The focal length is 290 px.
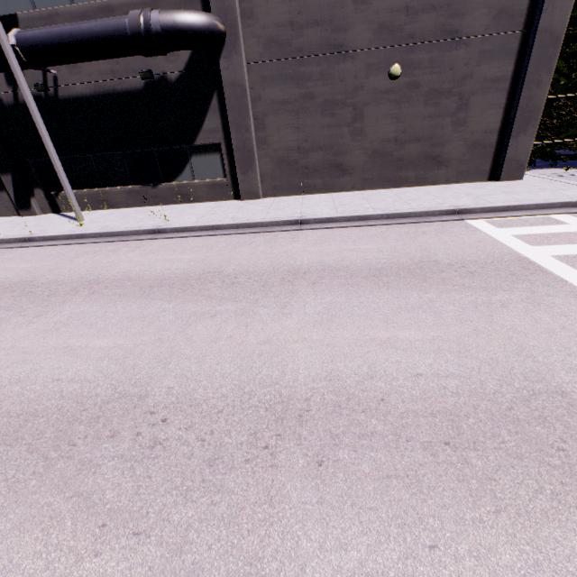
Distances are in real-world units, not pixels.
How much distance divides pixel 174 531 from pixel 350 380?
2335 millimetres

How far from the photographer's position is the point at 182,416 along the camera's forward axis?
135 inches

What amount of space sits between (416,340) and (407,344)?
173 millimetres

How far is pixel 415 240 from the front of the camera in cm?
778

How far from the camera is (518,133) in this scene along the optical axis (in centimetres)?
1120

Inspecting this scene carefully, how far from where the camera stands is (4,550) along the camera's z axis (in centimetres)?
240

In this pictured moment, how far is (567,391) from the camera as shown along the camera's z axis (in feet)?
10.8

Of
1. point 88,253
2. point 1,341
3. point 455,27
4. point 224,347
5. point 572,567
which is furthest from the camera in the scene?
point 455,27

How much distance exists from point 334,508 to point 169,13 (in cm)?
1345

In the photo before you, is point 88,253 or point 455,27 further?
point 455,27

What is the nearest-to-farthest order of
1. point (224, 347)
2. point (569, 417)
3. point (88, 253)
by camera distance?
point (569, 417), point (224, 347), point (88, 253)

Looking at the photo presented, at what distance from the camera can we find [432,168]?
1218 cm

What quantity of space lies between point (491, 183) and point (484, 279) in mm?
8835

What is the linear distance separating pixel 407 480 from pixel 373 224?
7.70 metres

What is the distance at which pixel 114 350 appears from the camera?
466 centimetres

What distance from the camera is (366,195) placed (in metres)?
12.0

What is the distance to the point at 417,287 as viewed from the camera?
5602 millimetres

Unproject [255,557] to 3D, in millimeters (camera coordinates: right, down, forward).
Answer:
(-254, 2079, 2229)

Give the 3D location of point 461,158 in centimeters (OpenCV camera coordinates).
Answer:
(714, -539, 1194)

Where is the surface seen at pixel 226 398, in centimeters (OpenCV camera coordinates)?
(-77, 138, 360)

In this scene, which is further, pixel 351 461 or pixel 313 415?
pixel 313 415

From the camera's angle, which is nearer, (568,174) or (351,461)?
(351,461)

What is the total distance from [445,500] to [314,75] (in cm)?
1300
